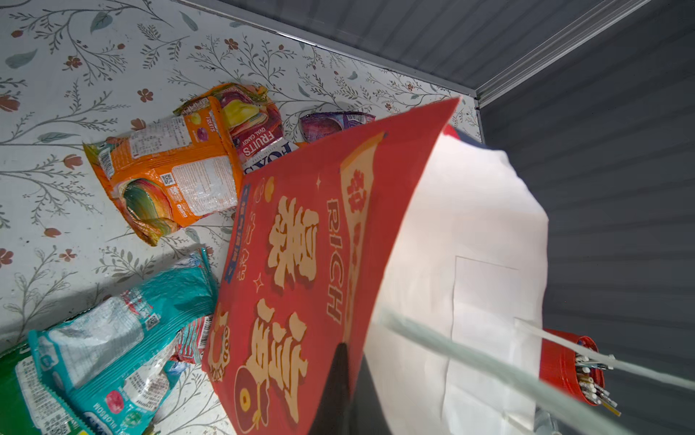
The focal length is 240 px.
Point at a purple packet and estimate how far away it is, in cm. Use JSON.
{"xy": [319, 124], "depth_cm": 40.0}
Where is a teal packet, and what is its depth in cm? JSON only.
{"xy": [105, 366], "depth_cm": 22.0}
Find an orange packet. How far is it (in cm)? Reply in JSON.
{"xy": [170, 174], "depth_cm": 26.8}
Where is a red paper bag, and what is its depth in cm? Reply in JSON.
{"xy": [322, 207], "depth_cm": 12.3}
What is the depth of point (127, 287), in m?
0.275
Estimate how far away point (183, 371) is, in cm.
27.9
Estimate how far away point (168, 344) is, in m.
0.249
